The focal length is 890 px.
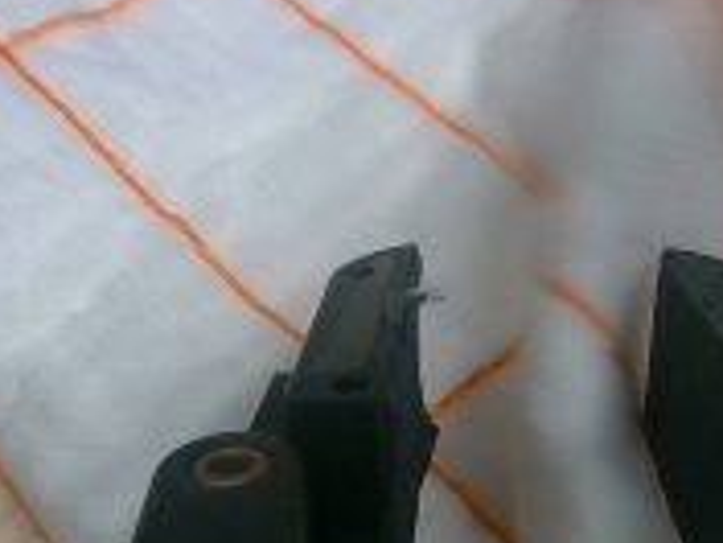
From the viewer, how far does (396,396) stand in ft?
0.26

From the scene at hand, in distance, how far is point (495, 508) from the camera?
9.9cm

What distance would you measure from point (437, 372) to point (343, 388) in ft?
0.17

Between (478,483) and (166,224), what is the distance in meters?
0.06

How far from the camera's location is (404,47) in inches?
6.13

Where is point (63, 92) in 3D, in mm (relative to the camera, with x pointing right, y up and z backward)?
(-46, 28, -147)

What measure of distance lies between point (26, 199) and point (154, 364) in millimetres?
34

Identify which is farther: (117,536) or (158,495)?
(117,536)

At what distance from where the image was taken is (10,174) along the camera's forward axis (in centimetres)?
13.8

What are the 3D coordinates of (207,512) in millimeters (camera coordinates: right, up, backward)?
(-11, -18, -67)

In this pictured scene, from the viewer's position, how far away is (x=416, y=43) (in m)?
0.16

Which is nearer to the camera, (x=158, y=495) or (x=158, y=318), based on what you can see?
(x=158, y=495)

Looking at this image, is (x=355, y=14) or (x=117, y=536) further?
(x=355, y=14)

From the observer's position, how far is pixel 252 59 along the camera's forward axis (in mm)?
154

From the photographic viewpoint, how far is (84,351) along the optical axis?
125mm

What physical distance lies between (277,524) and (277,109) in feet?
0.31

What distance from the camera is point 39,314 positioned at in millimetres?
128

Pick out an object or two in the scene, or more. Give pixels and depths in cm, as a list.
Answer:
- cloth (96, 67): 15.1 cm
